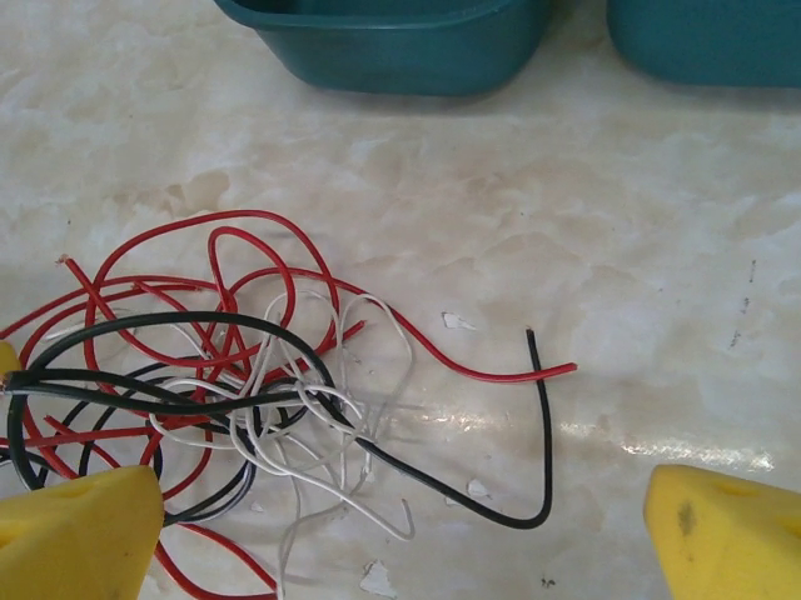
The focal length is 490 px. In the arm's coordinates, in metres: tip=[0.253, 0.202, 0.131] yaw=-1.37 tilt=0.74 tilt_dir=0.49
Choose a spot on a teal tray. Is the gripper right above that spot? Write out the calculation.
Teal tray: pixel (382, 46)
Going straight down, the gripper lands at: (475, 459)
Gap right in the picture ~ -0.025 m
Gap up in the picture ~ 0.164 m
Picture right, in the arm's axes = (cos(yaw), sin(yaw)) = (cos(-1.37), sin(-1.37)) = (0.199, -0.980)
Picture up, in the arm's axes = (-sin(yaw), cos(yaw)) = (0.980, 0.199)
Move = gap right * picture right + gap up * picture up = -0.025 * (0.199, -0.980) + 0.164 * (0.980, 0.199) = (0.156, 0.057) m
Target = tip + move = (0.253, 0.202) + (0.156, 0.057) = (0.409, 0.259) m
Distance to move = sqrt(0.156**2 + 0.057**2) = 0.166 m
Lined up (within 0.02 m)? 0.166 >= 0.02, so no
